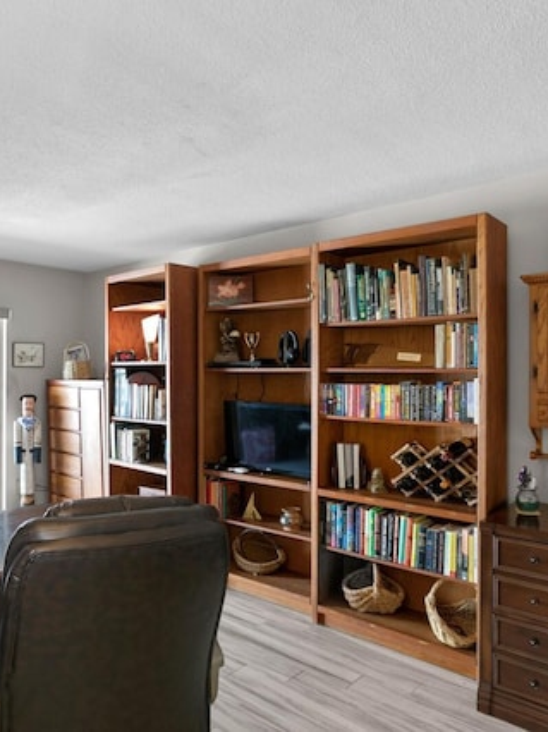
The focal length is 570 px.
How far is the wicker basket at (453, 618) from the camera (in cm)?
295.3
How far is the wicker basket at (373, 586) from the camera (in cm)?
313.3
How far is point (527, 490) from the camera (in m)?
2.555
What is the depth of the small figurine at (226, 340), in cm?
400.0
